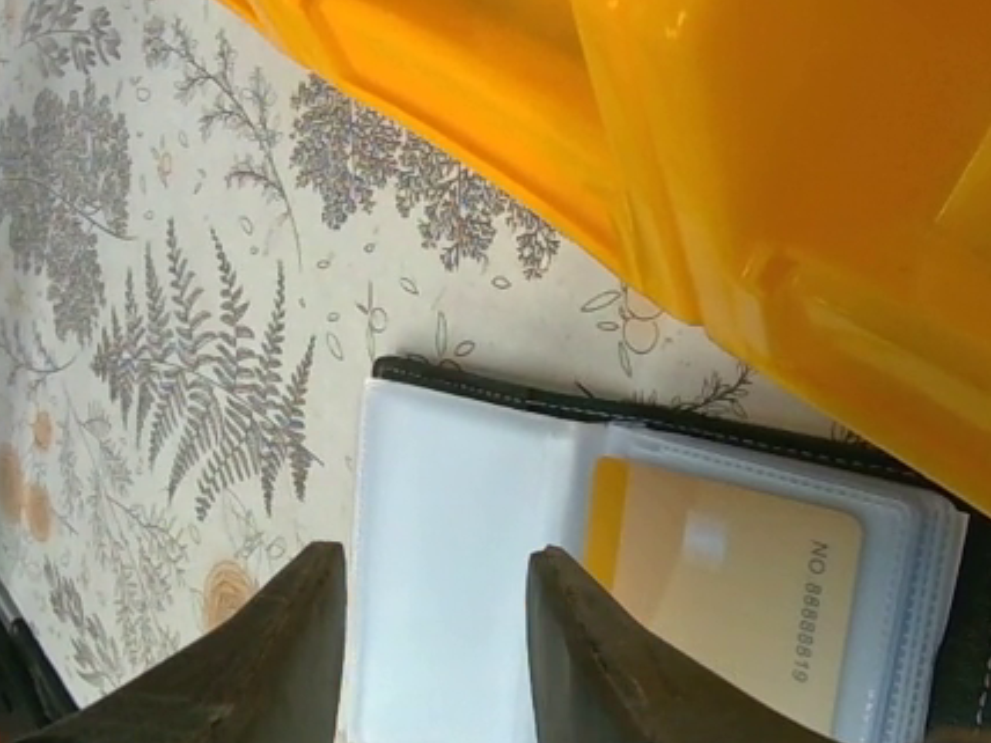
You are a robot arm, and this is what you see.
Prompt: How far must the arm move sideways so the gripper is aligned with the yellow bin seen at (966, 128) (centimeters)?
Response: The side-to-side move that centers the gripper on the yellow bin seen at (966, 128) is 7.7 cm to the right.

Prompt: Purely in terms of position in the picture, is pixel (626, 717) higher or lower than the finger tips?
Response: In the picture, pixel (626, 717) appears lower than the finger tips.

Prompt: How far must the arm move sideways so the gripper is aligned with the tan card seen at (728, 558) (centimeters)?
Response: The side-to-side move that centers the gripper on the tan card seen at (728, 558) is 5.2 cm to the right.

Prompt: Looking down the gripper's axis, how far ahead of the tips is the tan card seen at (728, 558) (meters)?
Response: Only counting the approach direction, the tan card seen at (728, 558) is forward of the fingertip plane by 0.017 m.

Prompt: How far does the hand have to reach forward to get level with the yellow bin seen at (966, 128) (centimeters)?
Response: Along the gripper's pointing direction, the yellow bin seen at (966, 128) lies ahead of the fingertips by 4.5 cm.

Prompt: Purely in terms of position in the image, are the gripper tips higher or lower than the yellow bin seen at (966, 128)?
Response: In the image, the gripper tips appear lower than the yellow bin seen at (966, 128).

